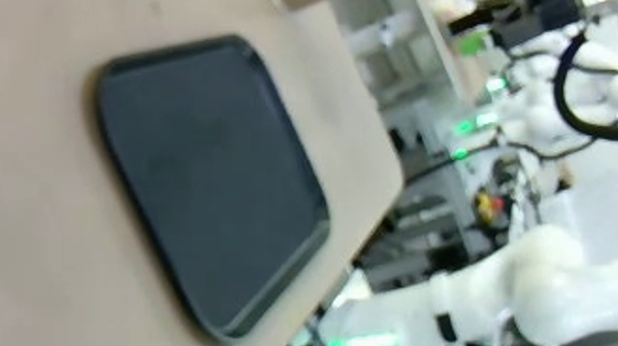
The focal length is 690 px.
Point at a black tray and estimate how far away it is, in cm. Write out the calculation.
Position in the image: (206, 149)
Edge pixels: (159, 50), (276, 297)
Size in the image = sqrt((276 - 159)^2 + (297 - 50)^2) = 273 px
Real size: about 26.3 cm
Depth = focal length * real size / size in the image = 690 * 26.3 / 273 = 66.5 cm
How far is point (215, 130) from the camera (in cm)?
67.9
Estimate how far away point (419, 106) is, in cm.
259.3
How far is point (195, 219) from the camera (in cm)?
60.0
